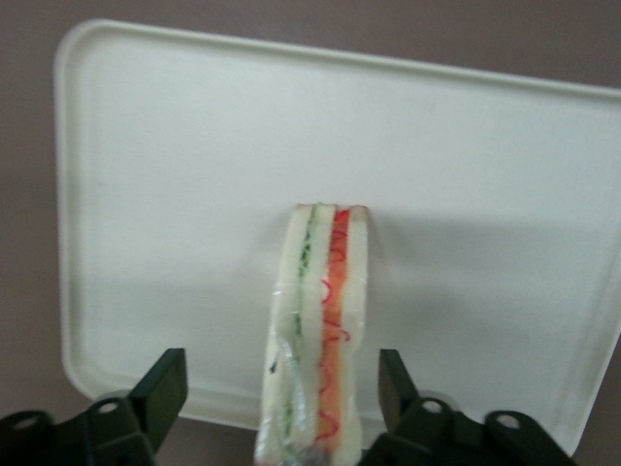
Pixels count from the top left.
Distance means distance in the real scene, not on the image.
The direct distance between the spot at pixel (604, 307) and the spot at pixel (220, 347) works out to 265 millimeters.
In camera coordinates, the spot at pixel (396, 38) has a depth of 221 millimeters.
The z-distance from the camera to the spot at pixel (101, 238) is 266 millimeters.
